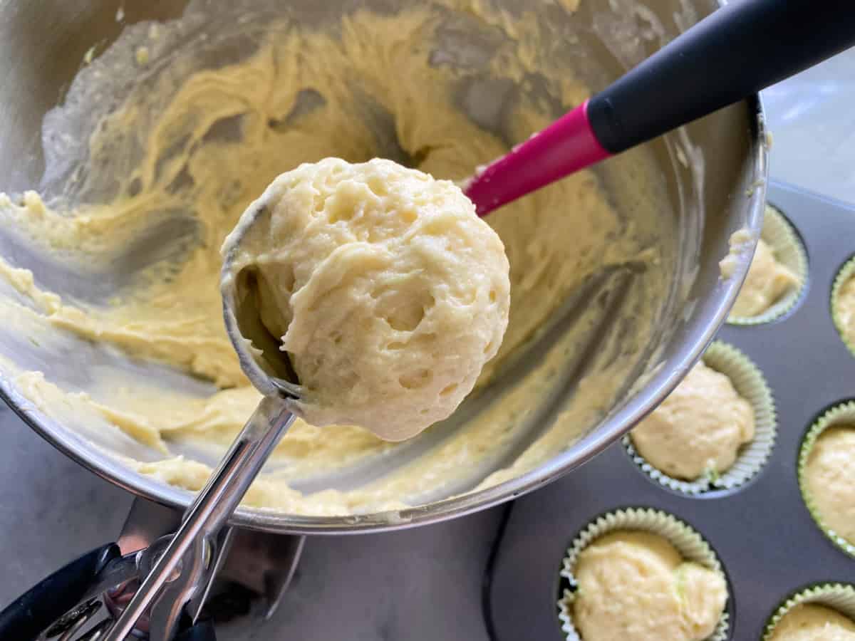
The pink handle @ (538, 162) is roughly 2 cm across.
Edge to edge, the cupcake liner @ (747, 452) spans 6 cm.
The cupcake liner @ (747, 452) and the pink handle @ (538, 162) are 16 cm apart.
